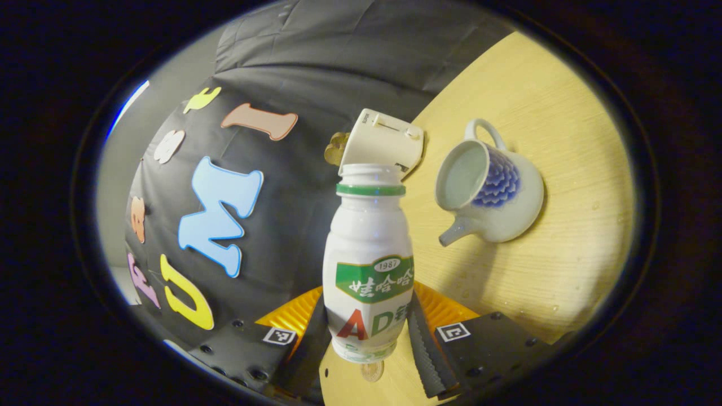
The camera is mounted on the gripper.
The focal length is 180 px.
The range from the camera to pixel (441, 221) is 24.4cm.
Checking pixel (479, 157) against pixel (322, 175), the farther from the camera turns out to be pixel (322, 175).
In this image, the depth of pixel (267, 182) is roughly 52.9cm.
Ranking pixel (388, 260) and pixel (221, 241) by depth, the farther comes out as pixel (221, 241).
